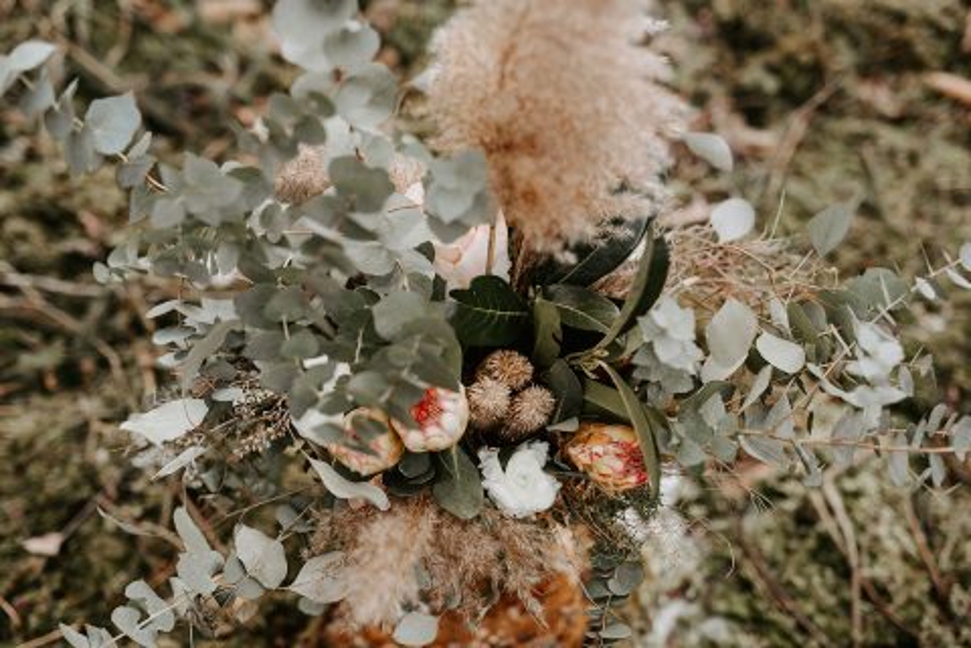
Query: will need to grip the white flower @ (518, 480), how wide is it
In centimetres, please. Roughly is fine. Number only.
Result: 4
Query: wondering how long the brown seed pod @ (528, 412) is
In centimetres, please. Roughly is fine. Number only.
Result: 3
